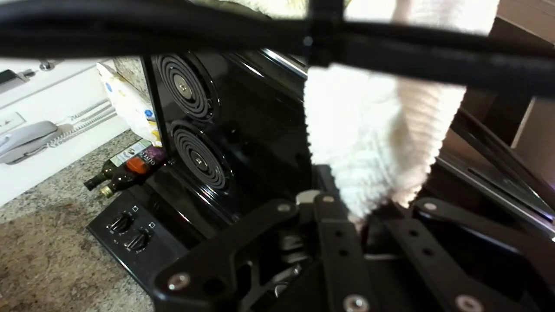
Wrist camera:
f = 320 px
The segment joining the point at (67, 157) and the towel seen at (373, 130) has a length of 126.0 centimeters.
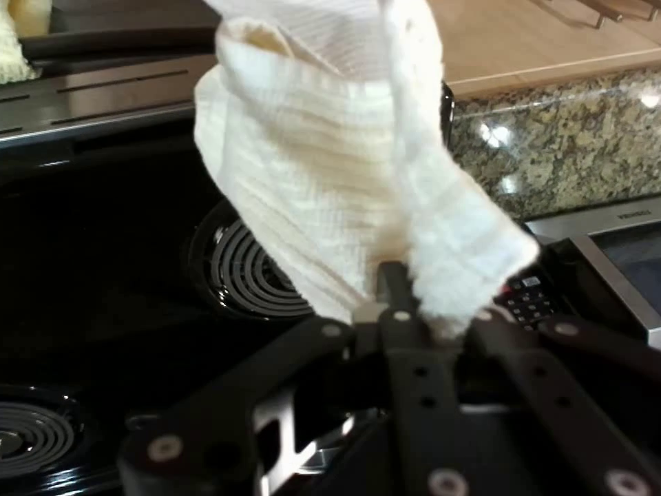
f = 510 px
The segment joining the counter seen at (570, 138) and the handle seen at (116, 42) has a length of 51.9 centimeters.
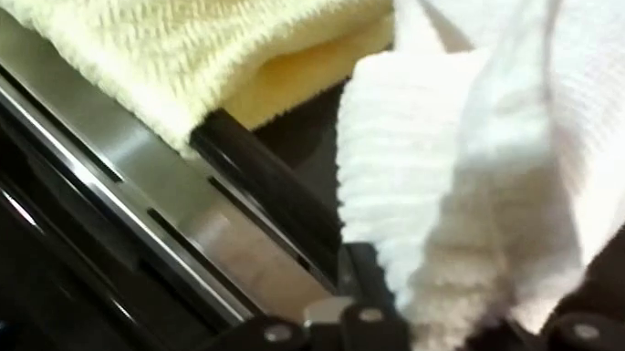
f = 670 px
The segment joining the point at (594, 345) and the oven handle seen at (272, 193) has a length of 24.1 centimeters.
